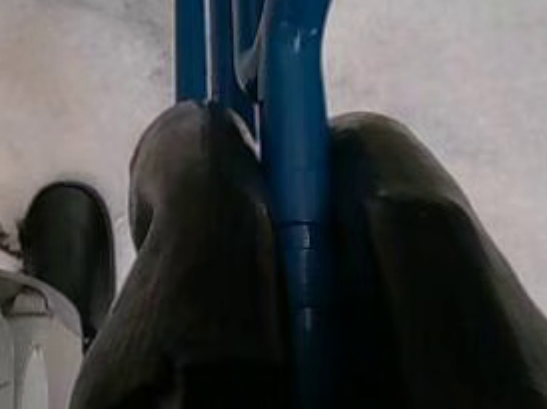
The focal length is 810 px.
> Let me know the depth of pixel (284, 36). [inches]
3.1 in
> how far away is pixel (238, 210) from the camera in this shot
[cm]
7.3 cm
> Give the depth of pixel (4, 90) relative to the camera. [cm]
62.1 cm
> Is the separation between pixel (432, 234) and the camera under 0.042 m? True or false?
false
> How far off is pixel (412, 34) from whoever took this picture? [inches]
25.6 in
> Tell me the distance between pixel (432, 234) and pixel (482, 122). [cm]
62.2 cm
